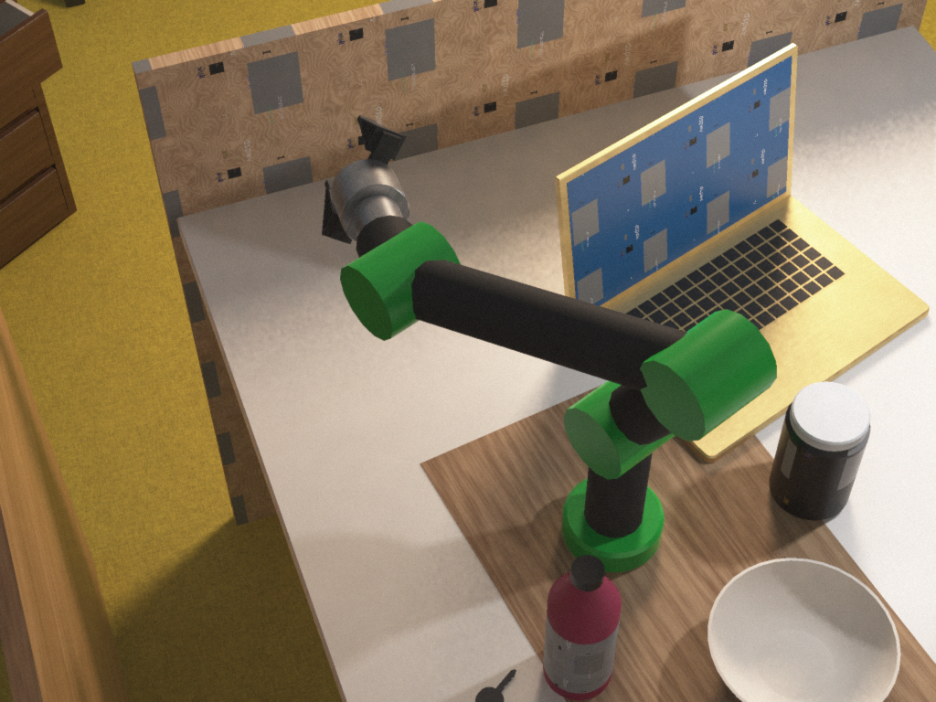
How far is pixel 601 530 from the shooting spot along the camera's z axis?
5.179 ft

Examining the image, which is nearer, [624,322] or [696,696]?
[624,322]

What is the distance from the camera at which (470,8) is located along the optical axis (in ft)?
6.005

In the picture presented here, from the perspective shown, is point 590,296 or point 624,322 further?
point 590,296

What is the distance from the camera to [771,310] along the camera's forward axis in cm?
179.8

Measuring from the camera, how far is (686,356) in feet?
4.202

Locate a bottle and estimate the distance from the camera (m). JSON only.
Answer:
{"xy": [581, 631], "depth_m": 1.406}

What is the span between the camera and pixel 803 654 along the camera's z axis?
1534 mm

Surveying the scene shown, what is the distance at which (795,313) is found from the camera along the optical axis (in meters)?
1.797

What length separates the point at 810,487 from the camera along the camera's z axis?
1.585 m

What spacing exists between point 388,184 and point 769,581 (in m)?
0.544

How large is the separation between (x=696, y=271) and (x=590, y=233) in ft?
0.605

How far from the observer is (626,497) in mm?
1526

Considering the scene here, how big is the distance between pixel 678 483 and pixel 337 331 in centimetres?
43.0

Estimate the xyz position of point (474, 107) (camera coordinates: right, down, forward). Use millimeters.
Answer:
(9, -304, 1953)

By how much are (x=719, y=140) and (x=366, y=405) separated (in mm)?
498

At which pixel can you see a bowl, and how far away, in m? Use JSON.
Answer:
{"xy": [803, 635], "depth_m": 1.547}

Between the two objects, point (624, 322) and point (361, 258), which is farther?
point (361, 258)

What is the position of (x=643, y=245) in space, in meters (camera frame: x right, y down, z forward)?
(0.199, -0.120, 1.785)
